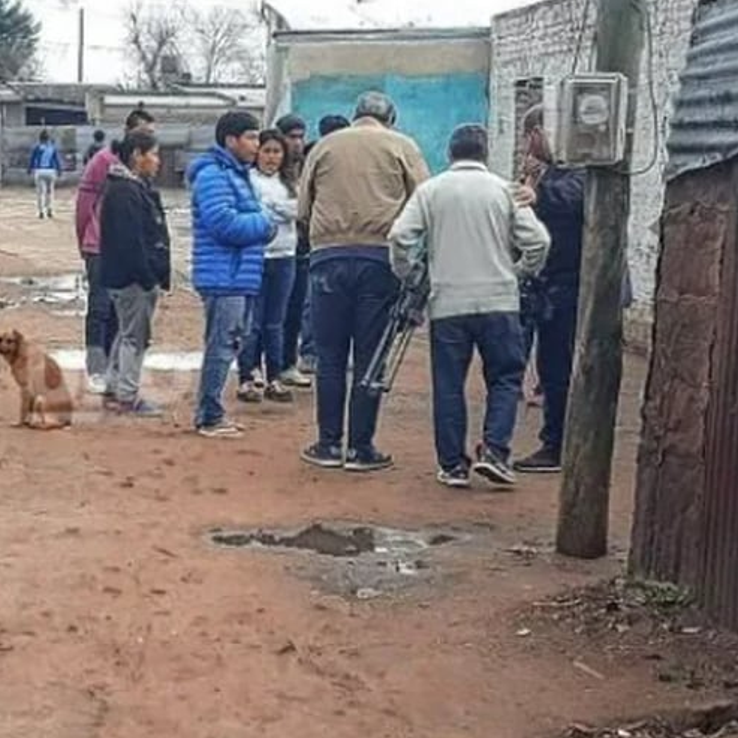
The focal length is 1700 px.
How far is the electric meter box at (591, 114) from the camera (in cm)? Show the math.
Endpoints: (591, 73), (591, 167)
Physical size ≈ 34.6 cm
Apparent size = 167 − 73 = 94 px
Distance = focal length × physical size ÷ apparent size = 1700 × 34.6 ÷ 94 = 625.7 cm
